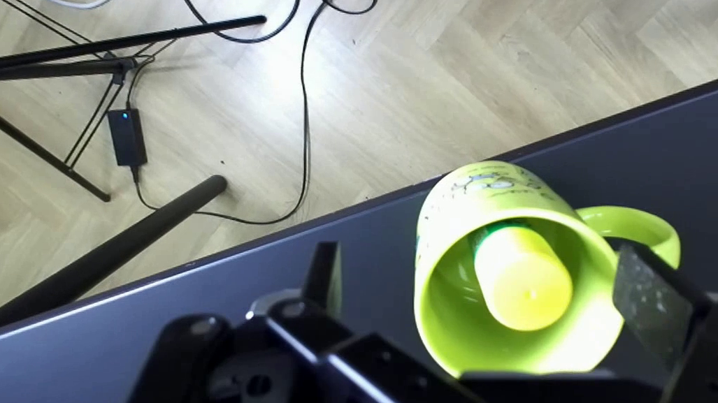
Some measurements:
Is the gap between the camera and the surface at 342,206 smaller than 30 inches? Answer yes or no.
no
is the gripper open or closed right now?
the gripper is open.
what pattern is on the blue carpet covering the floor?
no blue carpet, the floor is light wood
Camera-to-handle at pixel 635,221 range, in inches?
Close to 9.7 inches.
camera distance: the point at pixel 523,281 less than the yellow mug at pixel 463,208? Answer yes or no.
yes
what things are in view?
a mug, a yellow cylindrical object, black cables, a power adapter, black legs
